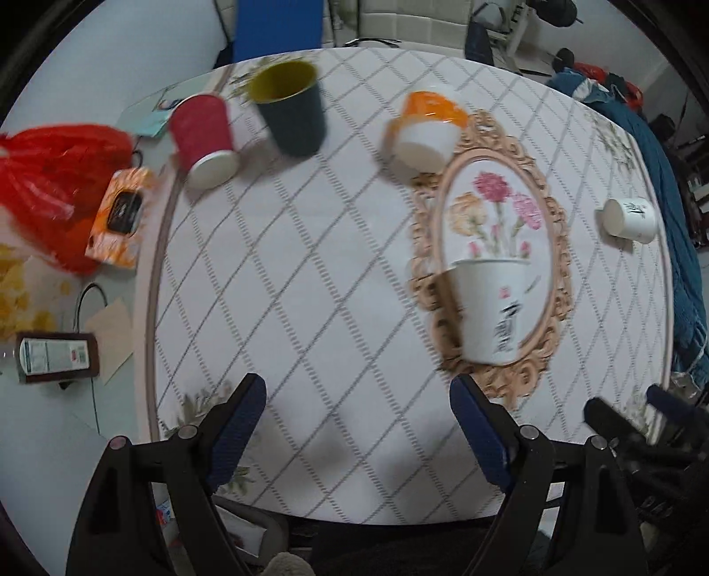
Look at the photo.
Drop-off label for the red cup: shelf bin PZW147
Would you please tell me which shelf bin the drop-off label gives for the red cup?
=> Shelf bin PZW147
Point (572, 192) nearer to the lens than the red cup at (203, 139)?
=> No
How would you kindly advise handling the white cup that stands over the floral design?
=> Grip its sides gently to avoid crushing it.
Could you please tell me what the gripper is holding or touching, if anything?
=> The gripper's jaws are open and do not appear to be holding anything.
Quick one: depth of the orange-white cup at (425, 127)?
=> 23.3 centimeters
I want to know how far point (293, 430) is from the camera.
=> 25.9 centimeters
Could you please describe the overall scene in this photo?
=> A wrist or hand-held camera looks down at a table covered with a white cloth that has a diamond pattern and a floral design in an ornate frame. Several cups in different colours are spread over it, some standing and some lying on their sides. A red plastic bag and a dark bottle are off to the left, and exercise weights can be seen in the background at the upper right.
